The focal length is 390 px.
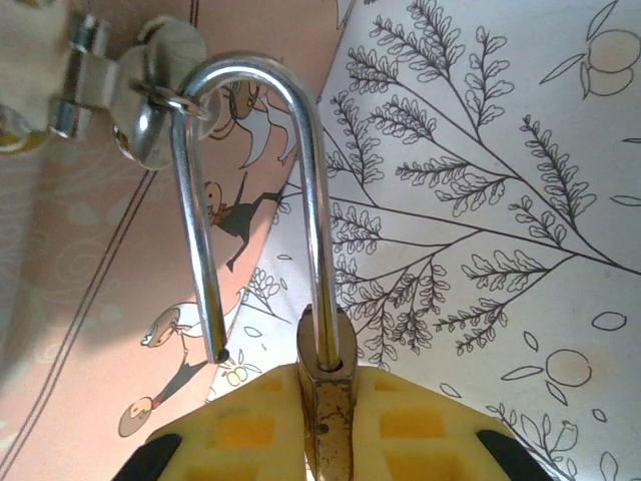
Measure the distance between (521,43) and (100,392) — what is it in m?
0.121

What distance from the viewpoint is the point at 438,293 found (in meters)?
0.100

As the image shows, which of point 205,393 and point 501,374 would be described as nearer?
point 501,374

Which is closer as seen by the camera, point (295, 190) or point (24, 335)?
point (24, 335)

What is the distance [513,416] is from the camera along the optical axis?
0.310ft

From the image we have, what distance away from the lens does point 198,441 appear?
6.3 cm

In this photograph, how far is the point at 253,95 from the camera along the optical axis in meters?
0.086

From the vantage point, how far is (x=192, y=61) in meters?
0.063

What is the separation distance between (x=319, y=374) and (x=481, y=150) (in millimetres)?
64

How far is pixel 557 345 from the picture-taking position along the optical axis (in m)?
0.089

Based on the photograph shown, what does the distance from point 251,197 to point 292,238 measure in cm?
2.0

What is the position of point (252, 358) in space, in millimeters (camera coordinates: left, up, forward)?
(23, -38, 126)

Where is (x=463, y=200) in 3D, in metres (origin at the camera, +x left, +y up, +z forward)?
(-0.034, 0.010, 0.096)

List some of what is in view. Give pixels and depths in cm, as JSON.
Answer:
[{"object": "tin", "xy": [91, 252], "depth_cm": 6.5}, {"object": "hasp", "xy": [151, 95], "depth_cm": 5.8}]

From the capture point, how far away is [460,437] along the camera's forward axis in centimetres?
6.2

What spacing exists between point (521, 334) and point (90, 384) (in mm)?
96

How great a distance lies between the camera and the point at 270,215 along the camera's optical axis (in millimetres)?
117

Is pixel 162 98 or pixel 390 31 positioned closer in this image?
pixel 162 98
